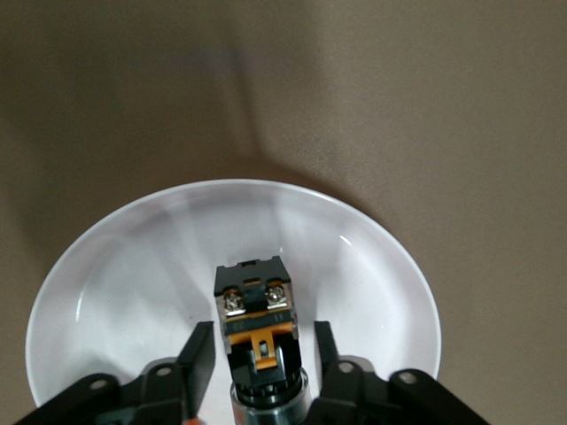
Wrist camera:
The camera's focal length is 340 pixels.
<question>What is the distance between the camera and point [240, 218] (mm)? A rough figure will do. Leave out the unit.</question>
<answer>147</answer>
<question>Range to point [265, 330] (mm)? A rough figure will do. Leave out the unit.</question>
<answer>123</answer>
<question>Could you check if point [217, 204] is closer to the camera than 200 millimeters?</question>
<answer>yes</answer>
<question>Please report how much more distance separates the camera from point [441, 361] than from point [353, 224]. [mm] A rough figure will do. Leave out the unit.</question>
<answer>42</answer>
<question>Camera distance of point [173, 67] (mm)? A rough figure will do. Leave out the unit.</question>
<answer>132</answer>
<question>Depth estimate for point [239, 344], please. [mm] A rough figure will do. Leave out the unit.</question>
<answer>125</answer>
